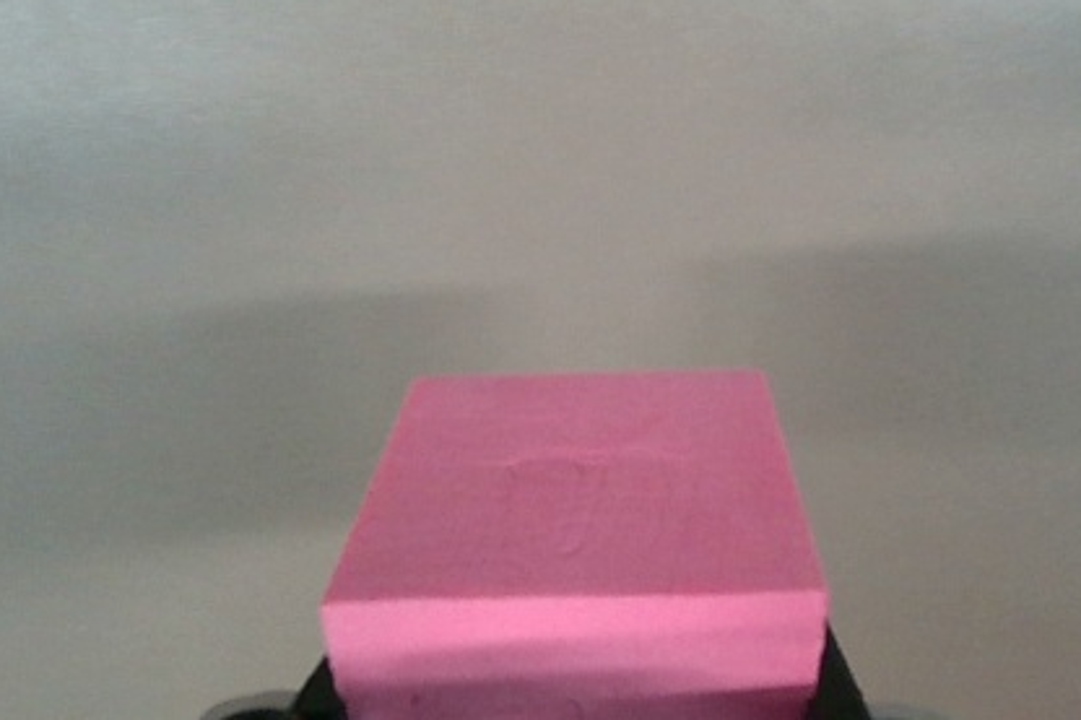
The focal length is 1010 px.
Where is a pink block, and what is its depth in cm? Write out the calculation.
Location: (578, 606)
Edges: (326, 639), (822, 639)
Size in pixels = 822 - 326 = 496 px
Actual size: about 5.9 cm
Depth = focal length * actual size / size in pixels = 1010 * 5.9 / 496 = 12.0 cm
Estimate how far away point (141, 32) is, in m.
0.293
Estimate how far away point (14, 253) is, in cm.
30.7
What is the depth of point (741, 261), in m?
0.320
